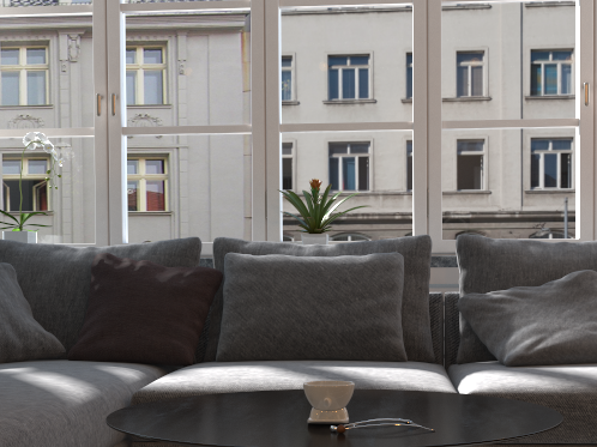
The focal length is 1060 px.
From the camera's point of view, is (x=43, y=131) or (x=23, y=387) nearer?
(x=23, y=387)

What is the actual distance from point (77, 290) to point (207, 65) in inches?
2302

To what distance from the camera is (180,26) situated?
61.8m

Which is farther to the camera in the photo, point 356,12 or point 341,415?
point 356,12

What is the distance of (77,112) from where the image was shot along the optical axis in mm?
62977

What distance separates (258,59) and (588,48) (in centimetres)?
138

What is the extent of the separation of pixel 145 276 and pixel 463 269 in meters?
1.16

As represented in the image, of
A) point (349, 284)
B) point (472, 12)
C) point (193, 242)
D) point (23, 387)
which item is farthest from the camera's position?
point (472, 12)

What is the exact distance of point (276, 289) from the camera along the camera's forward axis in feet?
12.2

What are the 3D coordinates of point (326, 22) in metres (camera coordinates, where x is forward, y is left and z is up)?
(60.79, -1.59, 11.27)

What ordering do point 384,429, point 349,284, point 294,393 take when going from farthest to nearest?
point 349,284, point 294,393, point 384,429

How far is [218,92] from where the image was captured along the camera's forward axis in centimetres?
6133

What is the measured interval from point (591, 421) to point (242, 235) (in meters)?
57.9

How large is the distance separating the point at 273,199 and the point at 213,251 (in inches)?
24.8

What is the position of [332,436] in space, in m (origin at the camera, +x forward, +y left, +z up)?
(1.68, -0.05, -0.34)

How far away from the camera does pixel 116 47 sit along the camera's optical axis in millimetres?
4659

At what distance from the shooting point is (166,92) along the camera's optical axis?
6199 centimetres

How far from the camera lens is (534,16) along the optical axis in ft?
187

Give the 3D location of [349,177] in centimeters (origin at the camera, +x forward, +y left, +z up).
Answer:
(6025, -288, 253)

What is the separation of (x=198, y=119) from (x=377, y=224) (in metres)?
12.0

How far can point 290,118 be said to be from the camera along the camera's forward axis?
61332mm

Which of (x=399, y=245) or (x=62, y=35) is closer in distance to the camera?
(x=399, y=245)

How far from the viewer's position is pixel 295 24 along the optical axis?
61.3m
